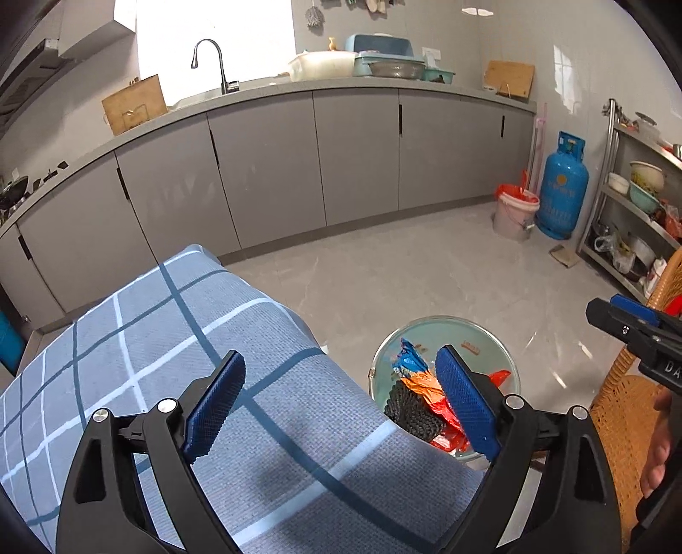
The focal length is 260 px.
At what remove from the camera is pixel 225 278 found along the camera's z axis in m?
0.353

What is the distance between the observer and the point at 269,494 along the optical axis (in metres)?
0.144

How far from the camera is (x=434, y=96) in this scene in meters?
1.008

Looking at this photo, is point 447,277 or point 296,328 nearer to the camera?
point 296,328

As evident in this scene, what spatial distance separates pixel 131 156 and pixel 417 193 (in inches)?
55.48

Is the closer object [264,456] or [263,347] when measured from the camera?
[264,456]

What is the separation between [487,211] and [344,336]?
132.0 cm

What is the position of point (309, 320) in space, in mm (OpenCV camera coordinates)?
(-106, 149, 948)

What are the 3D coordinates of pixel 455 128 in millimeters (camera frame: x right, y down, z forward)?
(634, -822, 1154)

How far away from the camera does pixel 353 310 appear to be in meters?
0.969

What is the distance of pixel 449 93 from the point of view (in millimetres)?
1016

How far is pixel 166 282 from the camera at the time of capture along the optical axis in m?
0.352

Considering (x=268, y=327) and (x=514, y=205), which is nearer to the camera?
(x=268, y=327)

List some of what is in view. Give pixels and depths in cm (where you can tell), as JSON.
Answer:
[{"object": "checked cloth", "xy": [171, 340], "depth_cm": 26.6}, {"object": "orange wrapper", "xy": [422, 378], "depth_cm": 33.6}, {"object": "bin", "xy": [490, 340], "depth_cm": 34.6}, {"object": "black mesh", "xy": [411, 412]}, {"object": "shelf rack", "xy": [626, 201]}]

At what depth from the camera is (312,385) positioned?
21.9cm

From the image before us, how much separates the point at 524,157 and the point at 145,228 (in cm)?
239.2

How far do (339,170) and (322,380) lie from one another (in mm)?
1073

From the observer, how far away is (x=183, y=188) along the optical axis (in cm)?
90.7
